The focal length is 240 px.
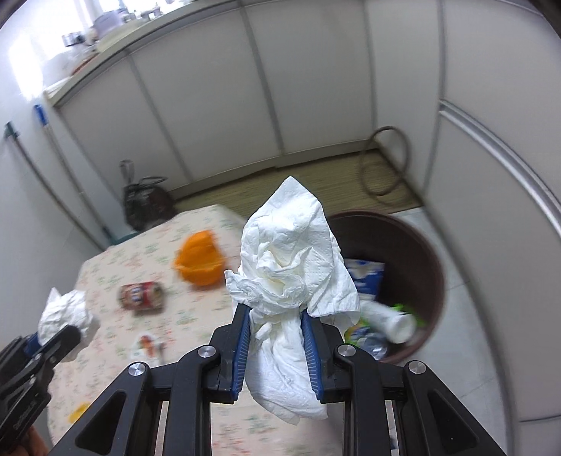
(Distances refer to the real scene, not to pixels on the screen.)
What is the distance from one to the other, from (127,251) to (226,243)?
28.1 cm

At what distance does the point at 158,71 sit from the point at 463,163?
3.053ft

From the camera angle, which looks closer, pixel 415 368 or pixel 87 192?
pixel 415 368

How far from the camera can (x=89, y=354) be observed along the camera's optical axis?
324 mm

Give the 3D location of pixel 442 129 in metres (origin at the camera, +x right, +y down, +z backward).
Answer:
(0.408, -0.258, -0.451)

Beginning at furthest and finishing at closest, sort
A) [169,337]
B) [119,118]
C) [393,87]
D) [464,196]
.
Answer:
[119,118], [393,87], [464,196], [169,337]

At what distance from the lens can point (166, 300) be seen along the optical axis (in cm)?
38.2

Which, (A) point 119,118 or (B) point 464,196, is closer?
(B) point 464,196

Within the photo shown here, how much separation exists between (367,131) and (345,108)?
0.151m

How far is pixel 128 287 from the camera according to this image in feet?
1.174

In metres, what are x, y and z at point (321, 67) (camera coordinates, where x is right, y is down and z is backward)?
(0.143, -0.564, -0.675)

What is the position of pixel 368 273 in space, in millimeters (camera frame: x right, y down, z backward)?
(183, 91, -457)

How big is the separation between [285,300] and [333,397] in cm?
4.1

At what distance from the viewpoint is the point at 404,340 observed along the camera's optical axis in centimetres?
31.1

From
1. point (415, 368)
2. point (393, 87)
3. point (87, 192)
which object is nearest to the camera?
point (415, 368)

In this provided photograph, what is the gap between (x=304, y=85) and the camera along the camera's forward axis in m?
0.723

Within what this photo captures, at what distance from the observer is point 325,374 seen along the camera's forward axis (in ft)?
0.210

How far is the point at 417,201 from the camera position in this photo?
2.447ft

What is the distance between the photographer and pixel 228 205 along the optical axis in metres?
0.922

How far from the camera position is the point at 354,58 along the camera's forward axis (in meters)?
0.648

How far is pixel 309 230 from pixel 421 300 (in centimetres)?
34.9

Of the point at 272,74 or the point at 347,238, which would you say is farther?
the point at 272,74

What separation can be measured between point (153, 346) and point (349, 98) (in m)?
0.956
